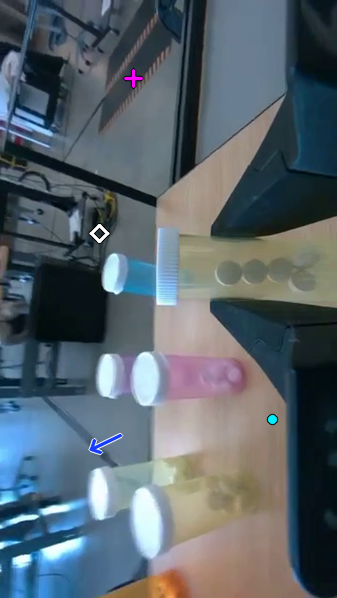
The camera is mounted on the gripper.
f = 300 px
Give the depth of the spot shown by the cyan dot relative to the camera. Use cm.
About 16 cm.

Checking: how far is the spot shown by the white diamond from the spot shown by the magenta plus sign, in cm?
It's about 144 cm.

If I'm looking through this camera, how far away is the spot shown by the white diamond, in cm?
289 cm.

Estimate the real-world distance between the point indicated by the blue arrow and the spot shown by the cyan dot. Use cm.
Estimated: 265 cm.

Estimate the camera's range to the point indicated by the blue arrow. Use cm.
I'd estimate 243 cm.

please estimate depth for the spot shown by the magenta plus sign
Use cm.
It's 275 cm away.

